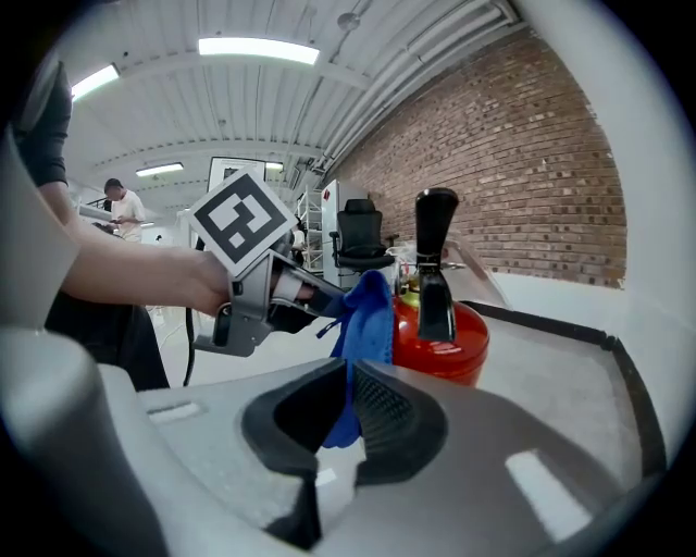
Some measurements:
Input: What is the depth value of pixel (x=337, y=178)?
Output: 11 ft
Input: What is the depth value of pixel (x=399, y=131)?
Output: 5 ft
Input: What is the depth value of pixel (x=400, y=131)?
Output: 5 ft
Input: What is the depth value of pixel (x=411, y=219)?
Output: 6 ft
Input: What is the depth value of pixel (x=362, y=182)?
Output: 8 ft
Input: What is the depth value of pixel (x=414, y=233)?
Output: 6 ft
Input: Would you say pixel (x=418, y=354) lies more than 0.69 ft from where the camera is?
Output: no
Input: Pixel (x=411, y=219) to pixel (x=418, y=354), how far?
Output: 6 ft
